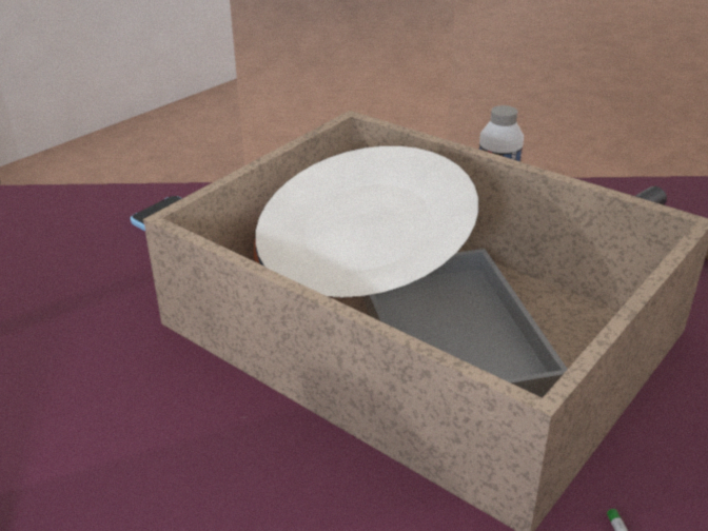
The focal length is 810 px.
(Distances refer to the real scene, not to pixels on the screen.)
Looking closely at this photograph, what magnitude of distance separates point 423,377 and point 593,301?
302mm

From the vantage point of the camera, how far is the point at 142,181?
269.1 cm

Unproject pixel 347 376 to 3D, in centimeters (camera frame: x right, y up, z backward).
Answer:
(-0.6, -8.7, -63.9)

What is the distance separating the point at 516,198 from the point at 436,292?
122mm

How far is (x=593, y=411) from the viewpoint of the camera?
608mm

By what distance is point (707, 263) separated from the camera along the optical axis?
0.874m

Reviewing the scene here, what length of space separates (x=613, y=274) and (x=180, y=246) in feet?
1.339

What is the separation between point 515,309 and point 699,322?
17.6cm

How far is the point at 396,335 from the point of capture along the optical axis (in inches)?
23.17

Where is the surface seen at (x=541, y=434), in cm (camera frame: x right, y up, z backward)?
(12.1, -10.9, -53.4)

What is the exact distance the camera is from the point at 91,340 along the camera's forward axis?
77.2 centimetres

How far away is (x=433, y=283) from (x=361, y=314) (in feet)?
0.789

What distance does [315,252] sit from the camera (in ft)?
2.475

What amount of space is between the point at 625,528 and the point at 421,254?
269mm

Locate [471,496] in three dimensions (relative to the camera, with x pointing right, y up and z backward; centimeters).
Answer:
(8.7, -17.2, -60.9)

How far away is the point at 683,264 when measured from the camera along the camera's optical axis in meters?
0.675

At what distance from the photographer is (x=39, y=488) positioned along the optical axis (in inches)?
24.53

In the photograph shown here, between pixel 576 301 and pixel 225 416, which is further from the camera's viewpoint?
pixel 576 301

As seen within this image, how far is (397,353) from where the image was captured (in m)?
0.587
